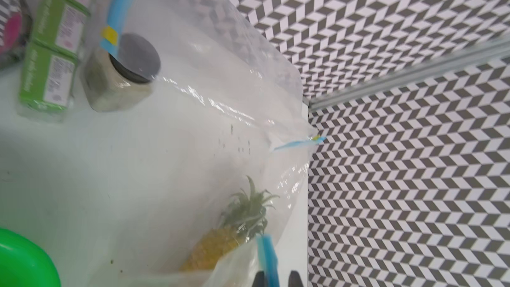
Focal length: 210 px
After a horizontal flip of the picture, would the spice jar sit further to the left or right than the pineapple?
right
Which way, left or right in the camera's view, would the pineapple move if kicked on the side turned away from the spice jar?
left
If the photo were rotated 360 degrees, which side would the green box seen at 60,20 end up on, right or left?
left
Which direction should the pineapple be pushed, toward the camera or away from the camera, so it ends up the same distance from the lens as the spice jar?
toward the camera
